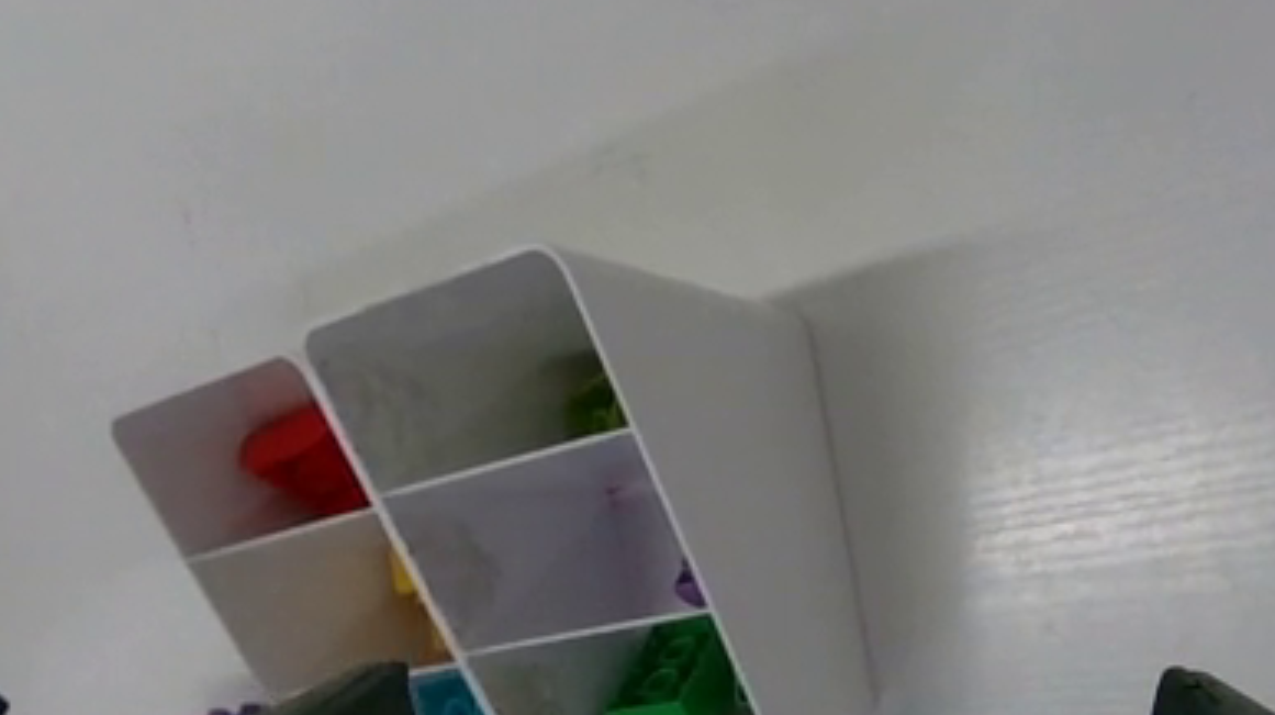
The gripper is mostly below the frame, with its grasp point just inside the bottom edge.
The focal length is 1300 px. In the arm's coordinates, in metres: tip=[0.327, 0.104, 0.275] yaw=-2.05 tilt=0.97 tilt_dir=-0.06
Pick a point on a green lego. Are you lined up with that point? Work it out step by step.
Green lego: pixel (673, 703)
Where the gripper would land, going straight down: (1267, 584)
Offset right in the picture ~ -0.175 m
Offset up in the picture ~ -0.043 m
Picture right, in the arm's axes = (cos(yaw), sin(yaw)) = (cos(-2.05), sin(-2.05)) = (-0.461, -0.887)
Picture up, in the arm's axes = (-sin(yaw), cos(yaw)) = (0.887, -0.461)
Move = offset right * picture right + offset up * picture up = -0.175 * (-0.461, -0.887) + (-0.043) * (0.887, -0.461) = (0.043, 0.175) m
Goal = tip + move = (0.327, 0.104) + (0.043, 0.175) = (0.370, 0.279) m
Distance to move = sqrt(0.043**2 + 0.175**2) = 0.180 m
Lined up (within 0.02 m)? 0.180 >= 0.02, so no
